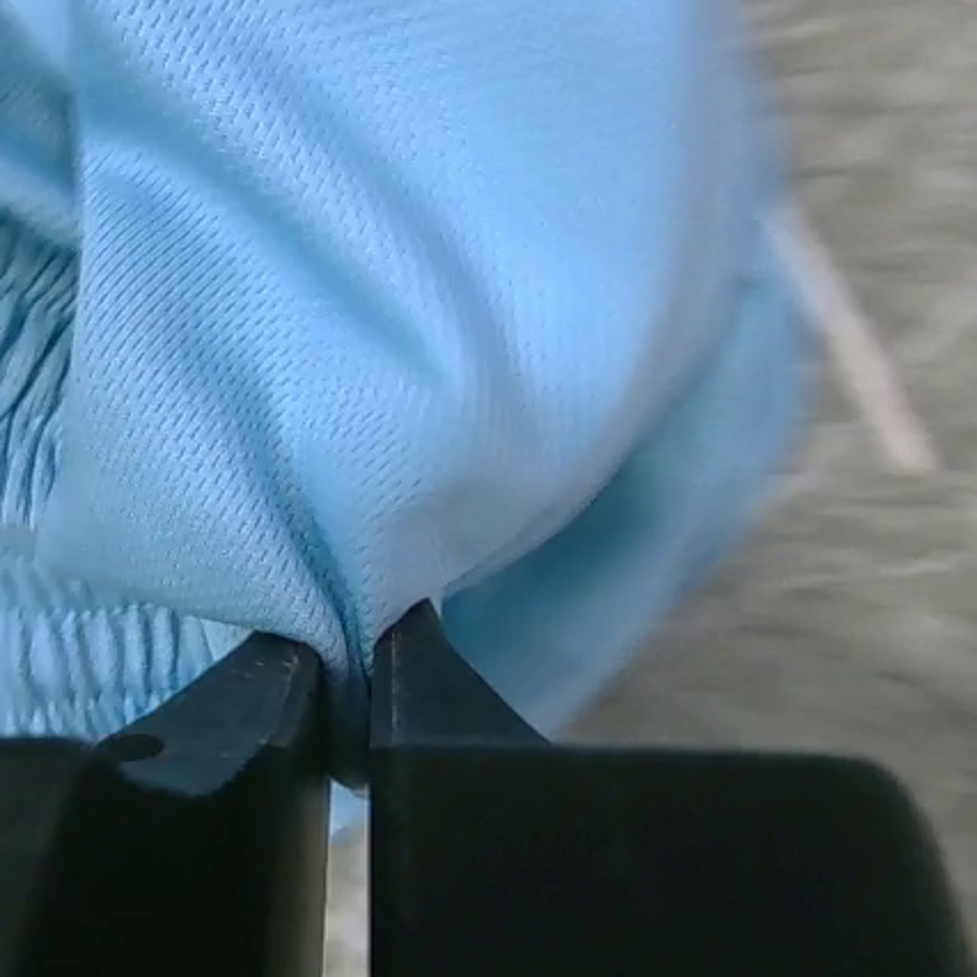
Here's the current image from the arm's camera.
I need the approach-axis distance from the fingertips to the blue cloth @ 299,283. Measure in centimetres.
0.9
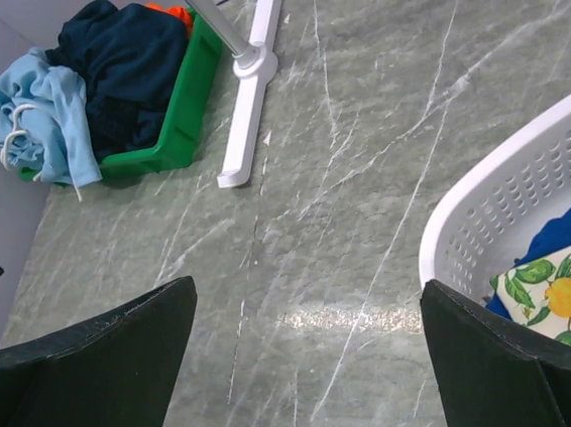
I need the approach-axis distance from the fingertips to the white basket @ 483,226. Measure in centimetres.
11.4
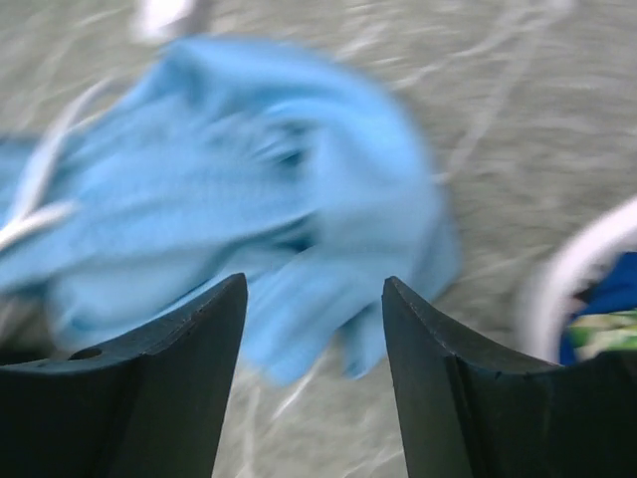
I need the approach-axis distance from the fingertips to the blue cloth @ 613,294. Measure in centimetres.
4.0
